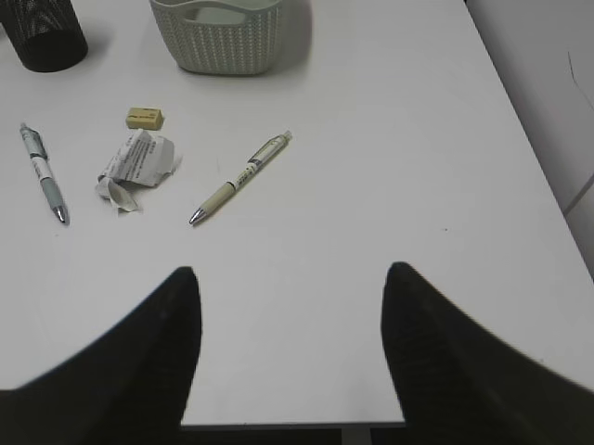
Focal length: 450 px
Query: Would you say the surface at (212, 383) or the surface at (335, 66) is farther from the camera?
Result: The surface at (335, 66).
Query: Would you say the surface at (578, 227) or the surface at (328, 105) is farther from the camera?
Result: The surface at (328, 105).
Query: Tell me how far into the scene the surface at (392, 245) sits, measured from the camera.
Result: 39.7 centimeters.
Query: Find the distance between the surface at (579, 62) and the camera.
Result: 44.5 centimeters.
Query: Camera distance of the surface at (133, 168)?
Result: 41.1 centimeters.
Query: How much is the distance from the surface at (392, 245) to the surface at (579, 62)?
Result: 26.2 centimeters.
Query: Calculate the distance from the surface at (335, 66) to the surface at (133, 168).
Result: 27.4 centimeters.
